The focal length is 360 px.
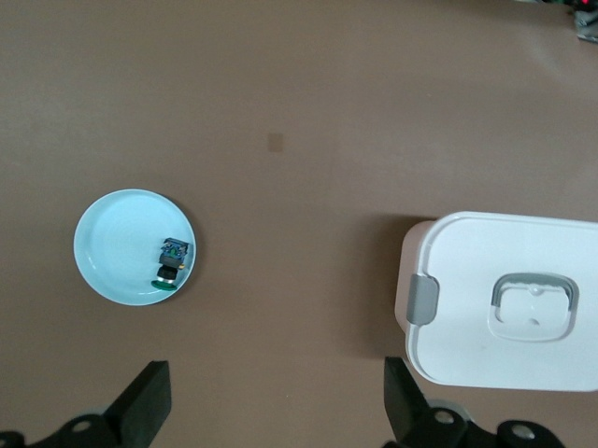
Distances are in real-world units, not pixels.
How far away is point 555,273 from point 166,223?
0.566 metres

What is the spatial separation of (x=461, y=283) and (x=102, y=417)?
44.9cm

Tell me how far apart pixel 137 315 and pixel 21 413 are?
0.255m

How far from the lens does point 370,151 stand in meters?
0.591

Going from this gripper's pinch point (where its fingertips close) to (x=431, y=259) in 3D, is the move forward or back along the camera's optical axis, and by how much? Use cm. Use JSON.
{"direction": "forward", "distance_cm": 29.8}

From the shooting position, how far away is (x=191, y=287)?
1.953ft

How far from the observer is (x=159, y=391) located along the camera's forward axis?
0.138 metres

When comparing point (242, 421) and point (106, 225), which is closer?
point (106, 225)

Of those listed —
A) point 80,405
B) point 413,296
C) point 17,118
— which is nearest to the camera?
point 413,296

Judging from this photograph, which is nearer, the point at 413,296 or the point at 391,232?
the point at 413,296

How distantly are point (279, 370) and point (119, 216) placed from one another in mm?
369

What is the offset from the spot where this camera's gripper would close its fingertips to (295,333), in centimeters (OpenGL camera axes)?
(0.0, -11.8, -45.5)

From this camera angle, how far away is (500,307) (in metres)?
0.477

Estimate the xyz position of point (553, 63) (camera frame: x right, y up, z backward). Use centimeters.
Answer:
(41.9, 27.4, -59.8)

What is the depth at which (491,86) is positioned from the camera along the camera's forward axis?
594mm

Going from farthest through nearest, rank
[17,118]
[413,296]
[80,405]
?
[80,405]
[17,118]
[413,296]

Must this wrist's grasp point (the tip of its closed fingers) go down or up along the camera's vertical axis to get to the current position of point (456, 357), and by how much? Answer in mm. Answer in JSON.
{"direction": "down", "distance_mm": 110}

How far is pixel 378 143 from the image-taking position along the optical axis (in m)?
0.591

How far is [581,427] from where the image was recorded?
684 mm

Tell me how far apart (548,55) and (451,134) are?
0.208 metres

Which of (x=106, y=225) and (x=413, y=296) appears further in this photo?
(x=106, y=225)

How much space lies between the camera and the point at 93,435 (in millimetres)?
98

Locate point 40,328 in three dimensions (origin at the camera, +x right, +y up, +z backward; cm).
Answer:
(-42.5, -16.3, -58.3)

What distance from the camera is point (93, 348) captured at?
0.594m

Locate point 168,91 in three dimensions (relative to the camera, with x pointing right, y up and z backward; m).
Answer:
(-0.206, 0.210, -0.556)

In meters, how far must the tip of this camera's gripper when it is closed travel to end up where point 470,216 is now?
0.381

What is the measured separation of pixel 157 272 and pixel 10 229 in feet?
0.765
